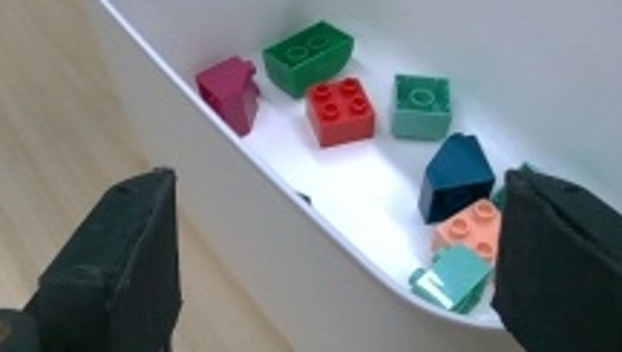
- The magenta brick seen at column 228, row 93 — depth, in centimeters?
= 34.7
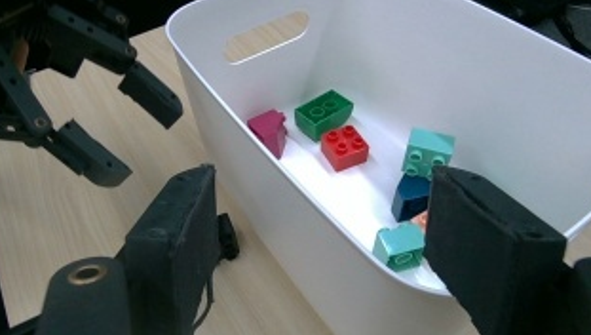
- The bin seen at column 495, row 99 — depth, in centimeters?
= 29.2
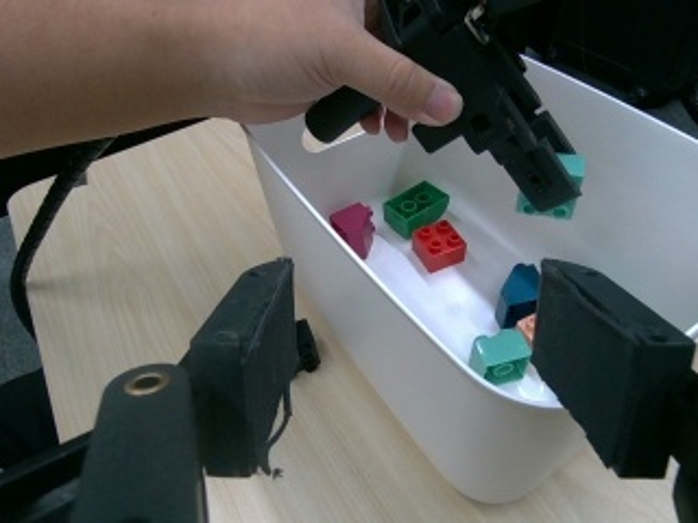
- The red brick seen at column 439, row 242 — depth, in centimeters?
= 36.0
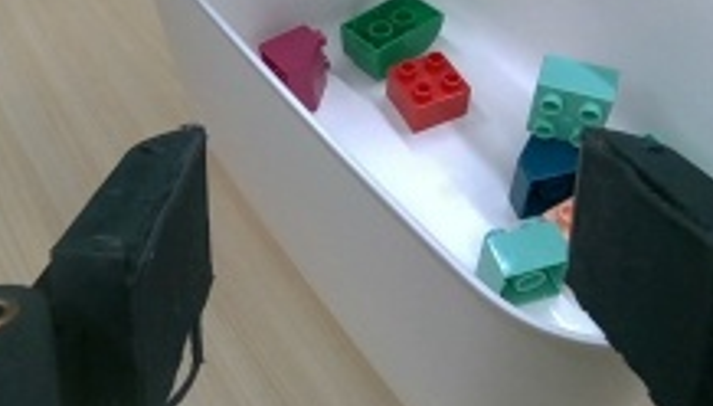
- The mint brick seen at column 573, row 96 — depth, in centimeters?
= 29.5
